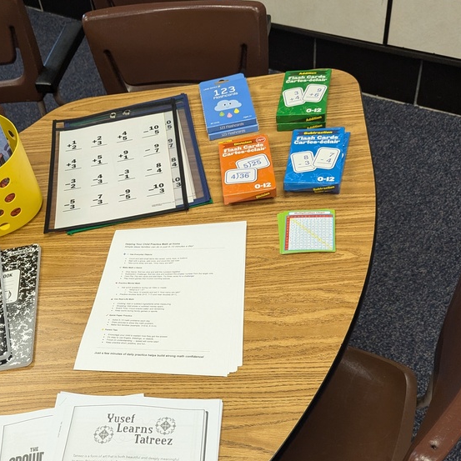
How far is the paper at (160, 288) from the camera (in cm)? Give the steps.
Opposite edges: (77, 352), (243, 352)
Actual size ≈ 24.9 cm
Size in the image = 243 − 77 = 166 px
Focal length ≈ 590 px
Distance = focal length × actual size ÷ size in the image = 590 × 24.9 ÷ 166 = 88.5 cm
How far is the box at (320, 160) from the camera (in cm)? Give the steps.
Opposite edges: (287, 160), (345, 160)
Actual size ≈ 9.5 cm
Size in the image = 345 − 287 = 58 px
Distance = focal length × actual size ÷ size in the image = 590 × 9.5 ÷ 58 = 96.6 cm
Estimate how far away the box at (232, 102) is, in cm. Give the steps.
Opposite edges: (221, 78), (234, 136)
Actual size ≈ 11.4 cm
Size in the image = √((234 − 221)² + (136 − 78)²) = 59 px
Distance = focal length × actual size ÷ size in the image = 590 × 11.4 ÷ 59 = 114.0 cm
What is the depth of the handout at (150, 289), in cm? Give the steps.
Opposite edges: (78, 347), (243, 347)
Actual size ≈ 24.7 cm
Size in the image = 243 − 78 = 165 px
Distance = focal length × actual size ÷ size in the image = 590 × 24.7 ÷ 165 = 88.3 cm
